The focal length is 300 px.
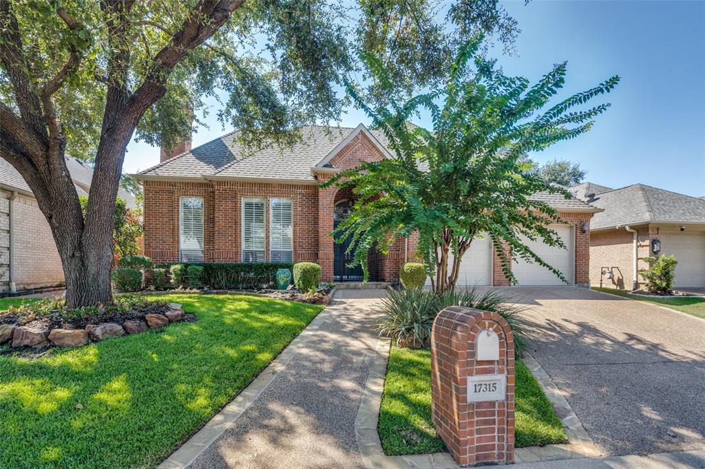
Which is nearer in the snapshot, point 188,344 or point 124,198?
point 188,344

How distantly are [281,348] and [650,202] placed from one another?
16.9 meters

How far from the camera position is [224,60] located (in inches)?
327

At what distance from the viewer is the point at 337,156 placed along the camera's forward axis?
35.2ft

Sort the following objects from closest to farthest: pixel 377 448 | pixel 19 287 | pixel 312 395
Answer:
pixel 377 448 < pixel 312 395 < pixel 19 287

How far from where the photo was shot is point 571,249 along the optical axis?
12102 millimetres

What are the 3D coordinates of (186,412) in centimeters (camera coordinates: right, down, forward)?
(-161, 173, 295)

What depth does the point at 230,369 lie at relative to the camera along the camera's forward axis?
3.90m

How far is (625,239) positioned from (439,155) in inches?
555

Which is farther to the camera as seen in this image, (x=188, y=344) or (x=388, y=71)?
(x=388, y=71)

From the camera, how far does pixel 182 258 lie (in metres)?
10.9

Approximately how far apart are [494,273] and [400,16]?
30.3 feet

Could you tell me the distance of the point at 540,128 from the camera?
4605mm

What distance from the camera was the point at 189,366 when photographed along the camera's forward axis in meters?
3.92

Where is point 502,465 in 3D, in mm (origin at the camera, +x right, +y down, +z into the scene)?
(1216, 1867, 2457)

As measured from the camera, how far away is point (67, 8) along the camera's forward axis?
4258 mm

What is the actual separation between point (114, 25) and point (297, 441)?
6.37 metres

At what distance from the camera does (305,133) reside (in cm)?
1370

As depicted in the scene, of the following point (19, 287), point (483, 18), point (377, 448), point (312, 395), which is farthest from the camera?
point (19, 287)

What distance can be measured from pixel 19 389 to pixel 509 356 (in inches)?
196

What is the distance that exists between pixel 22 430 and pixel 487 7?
31.4 feet

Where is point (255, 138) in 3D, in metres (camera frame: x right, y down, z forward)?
(-2.68, -2.66, 8.41)

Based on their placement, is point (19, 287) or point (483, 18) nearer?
point (483, 18)
